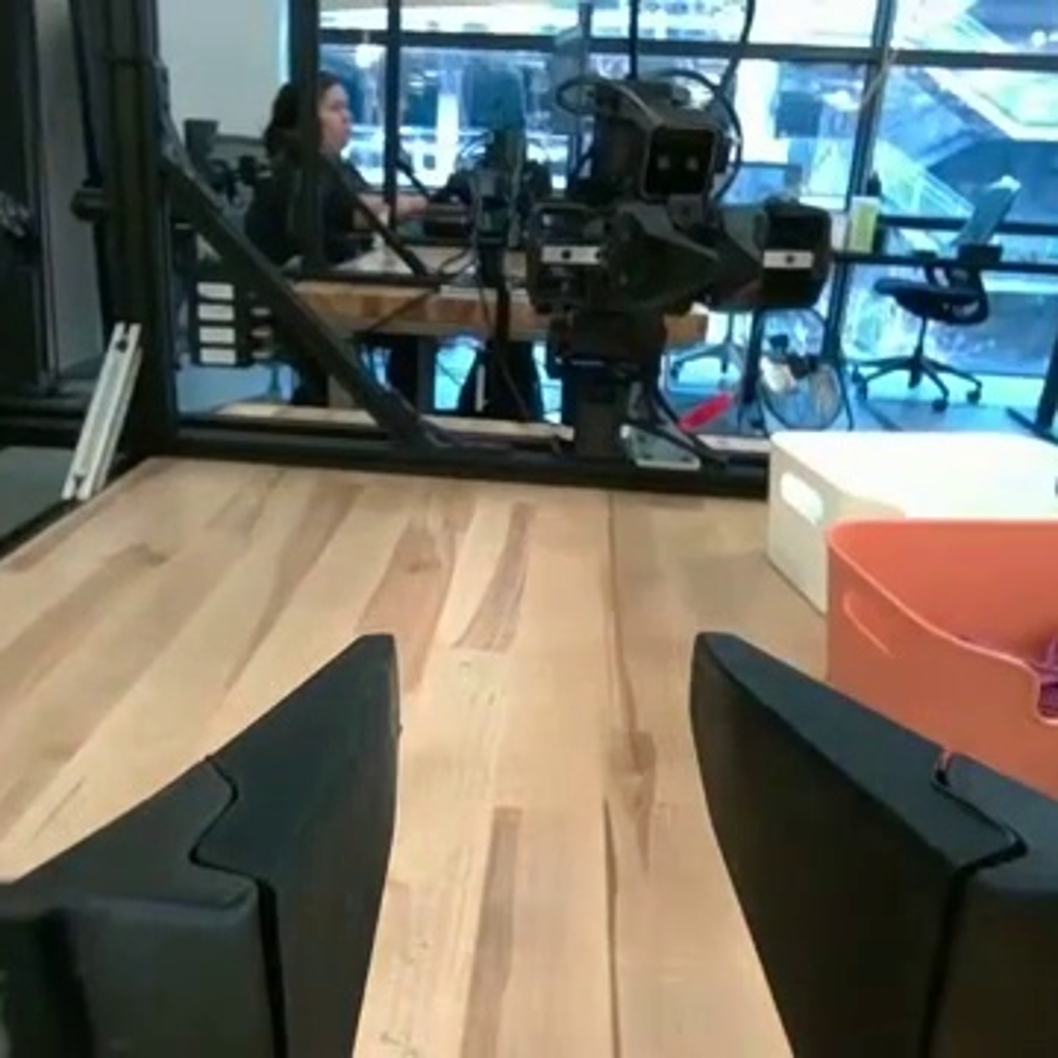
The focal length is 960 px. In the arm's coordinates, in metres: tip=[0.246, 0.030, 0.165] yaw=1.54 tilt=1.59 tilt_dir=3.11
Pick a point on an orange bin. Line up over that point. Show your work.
Orange bin: pixel (956, 592)
Spot straight below the gripper: below the image
Error right in the image: about 0.233 m
Error up in the image: about 0.351 m
Image right, in the arm's axes = (cos(yaw), sin(yaw)) = (cos(1.54), sin(1.54)) = (0.031, 1.000)
Image up, in the arm's axes = (-sin(yaw), cos(yaw)) = (-1.000, 0.031)
Move = error right * image right + error up * image up = 0.233 * (0.031, 1.000) + 0.351 * (-1.000, 0.031) = (-0.344, 0.244) m
Goal = tip + move = (0.246, 0.030) + (-0.344, 0.244) = (-0.098, 0.274) m
Distance to move = sqrt((-0.344)^2 + 0.244^2) = 0.422 m
Lined up already (within 0.02 m)? 0.422 >= 0.02, so no
